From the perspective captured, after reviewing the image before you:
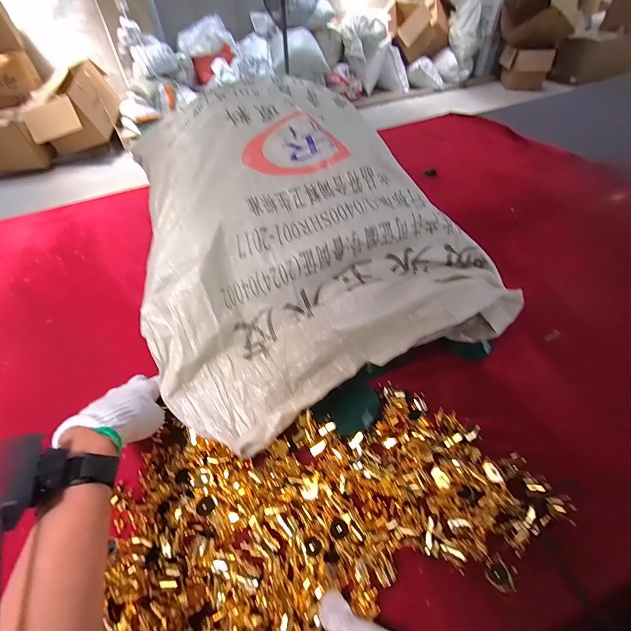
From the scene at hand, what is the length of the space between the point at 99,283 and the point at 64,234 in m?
0.277

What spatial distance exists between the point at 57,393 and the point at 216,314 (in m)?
0.362

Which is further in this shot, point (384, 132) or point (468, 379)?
point (384, 132)

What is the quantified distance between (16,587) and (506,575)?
1.388 feet

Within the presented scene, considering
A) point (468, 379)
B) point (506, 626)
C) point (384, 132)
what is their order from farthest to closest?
point (384, 132) > point (468, 379) > point (506, 626)

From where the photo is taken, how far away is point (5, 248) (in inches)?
33.73

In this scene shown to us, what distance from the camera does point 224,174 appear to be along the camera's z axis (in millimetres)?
512

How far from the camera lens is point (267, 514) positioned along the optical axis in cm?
39.1

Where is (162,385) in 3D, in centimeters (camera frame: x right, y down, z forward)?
(-19.3, 8.9, 42.1)

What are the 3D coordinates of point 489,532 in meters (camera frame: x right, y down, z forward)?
(0.193, 0.241, 0.369)

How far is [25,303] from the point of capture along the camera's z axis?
0.701 metres

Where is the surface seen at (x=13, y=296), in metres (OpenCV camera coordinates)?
(-0.655, -0.042, 0.721)

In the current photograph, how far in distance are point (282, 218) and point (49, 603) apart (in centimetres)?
44.6

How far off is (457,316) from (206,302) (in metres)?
0.335

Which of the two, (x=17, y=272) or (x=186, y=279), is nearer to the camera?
(x=186, y=279)

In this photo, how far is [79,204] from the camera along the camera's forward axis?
3.241 feet

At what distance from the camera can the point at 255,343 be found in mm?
484

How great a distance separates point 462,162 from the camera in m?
1.011

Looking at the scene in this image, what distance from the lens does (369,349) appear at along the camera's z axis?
48.1 centimetres

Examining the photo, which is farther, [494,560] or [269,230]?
[269,230]

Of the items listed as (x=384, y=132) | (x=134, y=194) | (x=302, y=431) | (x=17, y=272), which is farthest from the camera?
(x=384, y=132)

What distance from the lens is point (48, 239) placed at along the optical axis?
874mm

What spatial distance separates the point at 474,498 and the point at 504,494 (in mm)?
36
